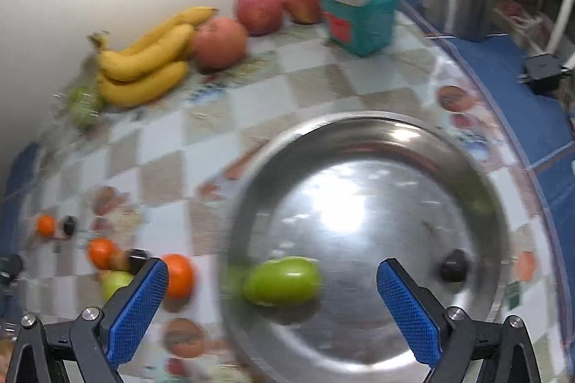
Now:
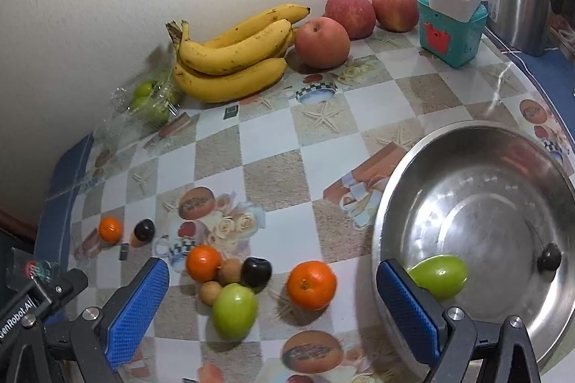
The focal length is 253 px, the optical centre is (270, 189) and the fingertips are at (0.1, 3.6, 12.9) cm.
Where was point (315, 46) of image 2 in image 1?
[207, 48]
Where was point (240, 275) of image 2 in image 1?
[124, 264]
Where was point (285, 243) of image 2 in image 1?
[163, 237]
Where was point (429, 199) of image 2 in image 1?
[297, 197]
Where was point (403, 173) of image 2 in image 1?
[259, 171]
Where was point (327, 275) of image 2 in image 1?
[186, 268]
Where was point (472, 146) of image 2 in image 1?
[353, 139]
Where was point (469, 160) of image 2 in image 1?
[353, 154]
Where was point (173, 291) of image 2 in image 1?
[86, 278]
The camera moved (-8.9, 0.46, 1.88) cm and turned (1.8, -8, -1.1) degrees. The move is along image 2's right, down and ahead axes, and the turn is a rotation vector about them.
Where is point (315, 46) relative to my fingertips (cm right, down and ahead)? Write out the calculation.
Match in image 1: (207, 48)
Lens distortion: too large to triangulate
Estimated depth ≈ 26.6 cm
Right of the camera ≈ 5.4 cm
Down from the camera ≈ -17.2 cm
Offset = (right, down, depth) - fingertips = (5.4, -17.2, 26.6) - (0.1, 3.6, 12.9) = (5.3, -20.8, 13.7) cm
Would closing now pinch that exact spot? no
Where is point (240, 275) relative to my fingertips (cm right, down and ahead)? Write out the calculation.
Match in image 1: (124, 264)
Lens distortion: too large to triangulate
Estimated depth ≈ 21.1 cm
Right of the camera ≈ -2.7 cm
Down from the camera ≈ 7.5 cm
Offset = (right, down, depth) - fingertips = (-2.7, 7.5, 21.1) - (0.1, 3.6, 12.9) = (-2.8, 3.9, 8.2) cm
Would closing now pinch that exact spot? no
